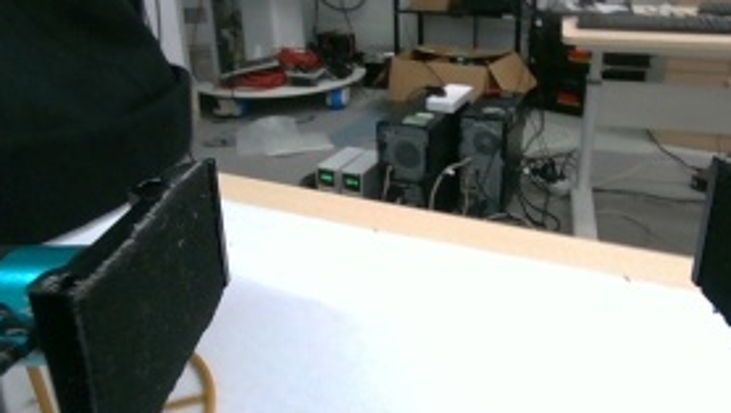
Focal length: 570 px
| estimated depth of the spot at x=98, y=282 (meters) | 0.066 |
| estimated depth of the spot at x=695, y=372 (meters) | 0.323 |
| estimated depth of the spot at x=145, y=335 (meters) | 0.077 |
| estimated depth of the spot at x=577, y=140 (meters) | 2.547 |
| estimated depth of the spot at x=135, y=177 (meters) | 0.209 |
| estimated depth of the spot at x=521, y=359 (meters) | 0.341 |
